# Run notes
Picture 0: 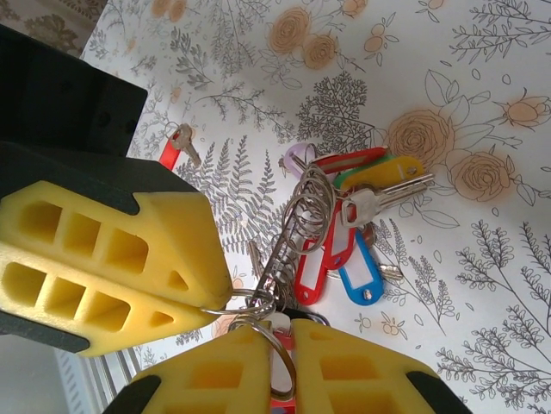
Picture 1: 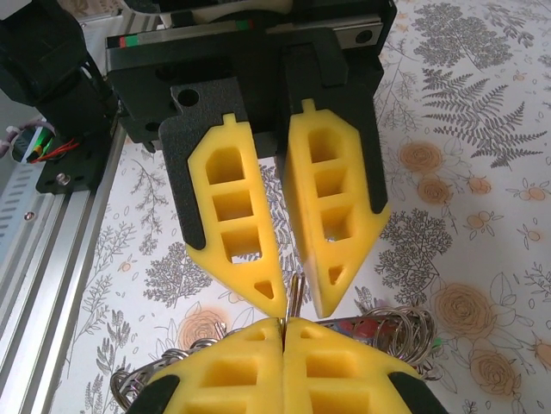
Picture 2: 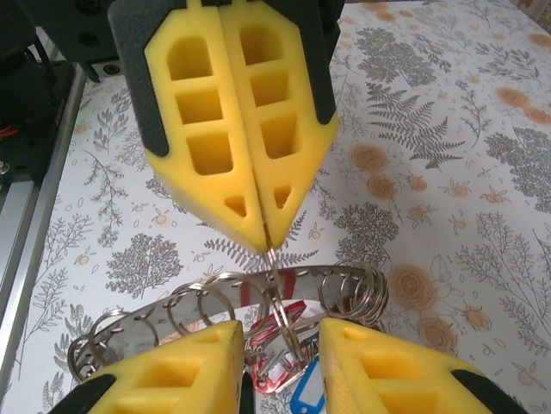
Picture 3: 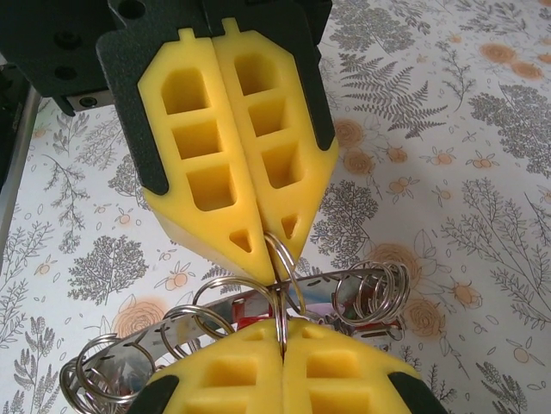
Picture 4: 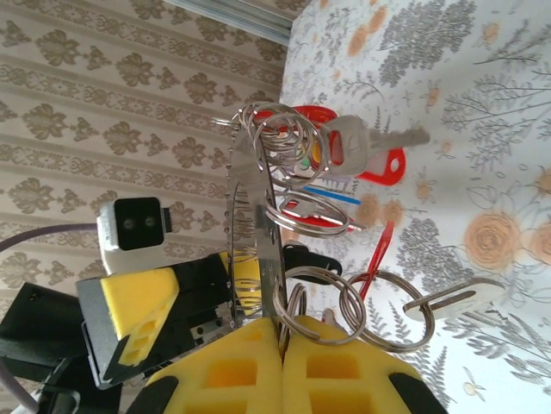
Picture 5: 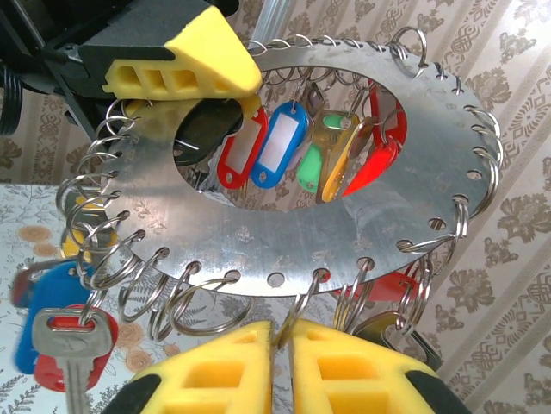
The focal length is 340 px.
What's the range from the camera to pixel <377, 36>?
24.8 in

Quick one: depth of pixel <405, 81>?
5.3 in

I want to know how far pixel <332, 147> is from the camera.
6.0 in

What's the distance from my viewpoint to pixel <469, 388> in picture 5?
20.6 in

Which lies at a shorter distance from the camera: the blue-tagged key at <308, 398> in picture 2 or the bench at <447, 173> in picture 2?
the blue-tagged key

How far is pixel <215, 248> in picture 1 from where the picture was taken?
3.8 in

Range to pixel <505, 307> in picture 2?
10.8 in

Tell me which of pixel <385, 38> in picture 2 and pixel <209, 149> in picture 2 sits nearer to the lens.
pixel <209, 149> in picture 2

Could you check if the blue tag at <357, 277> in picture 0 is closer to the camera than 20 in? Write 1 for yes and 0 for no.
1

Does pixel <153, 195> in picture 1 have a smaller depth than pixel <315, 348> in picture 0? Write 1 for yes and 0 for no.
0

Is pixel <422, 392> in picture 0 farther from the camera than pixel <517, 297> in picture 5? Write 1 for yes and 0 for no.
0

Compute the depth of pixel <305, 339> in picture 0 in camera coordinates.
3.0 in

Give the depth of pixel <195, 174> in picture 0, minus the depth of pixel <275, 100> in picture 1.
7.5 in

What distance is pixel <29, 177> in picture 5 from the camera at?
25.2 in

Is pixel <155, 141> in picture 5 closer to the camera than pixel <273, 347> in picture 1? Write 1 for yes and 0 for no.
0

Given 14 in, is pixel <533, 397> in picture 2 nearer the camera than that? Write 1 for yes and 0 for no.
1

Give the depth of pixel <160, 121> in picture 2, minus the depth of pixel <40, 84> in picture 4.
-21.4 in

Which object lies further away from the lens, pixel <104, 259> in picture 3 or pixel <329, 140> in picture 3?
pixel <104, 259> in picture 3

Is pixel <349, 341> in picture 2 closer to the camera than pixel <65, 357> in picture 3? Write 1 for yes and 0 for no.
1

